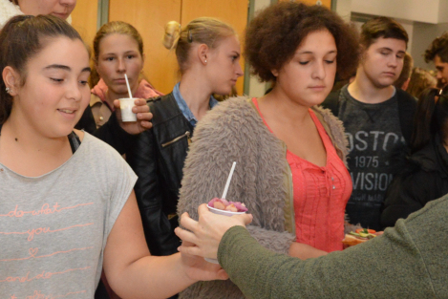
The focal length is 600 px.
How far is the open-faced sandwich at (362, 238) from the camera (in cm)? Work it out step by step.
Edge pixels: (343, 246), (383, 231)
Actual size: about 15.1 cm
Apparent size = sqrt((383 - 343)^2 + (246 - 231)^2) = 43 px
Distance = focal length * actual size / apparent size = 600 * 15.1 / 43 = 210.7 cm
